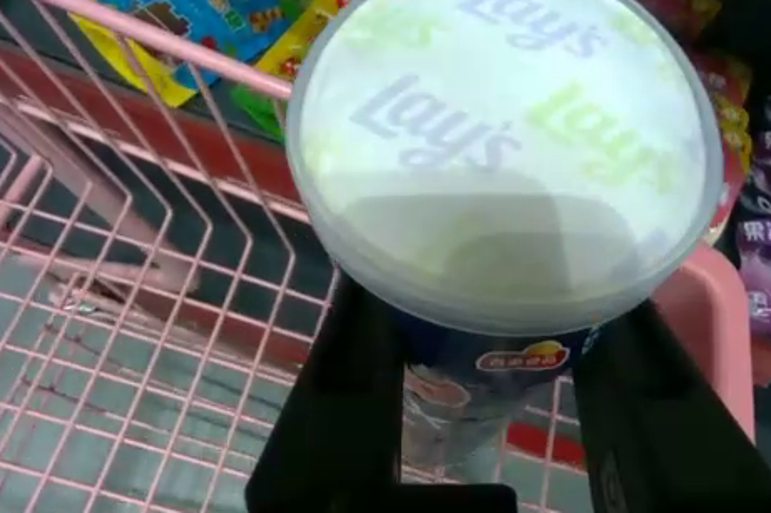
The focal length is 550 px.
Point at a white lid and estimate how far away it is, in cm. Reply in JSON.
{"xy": [502, 144], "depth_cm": 7.5}
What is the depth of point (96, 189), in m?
0.35
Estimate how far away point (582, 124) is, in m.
0.08
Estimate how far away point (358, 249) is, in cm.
7.0
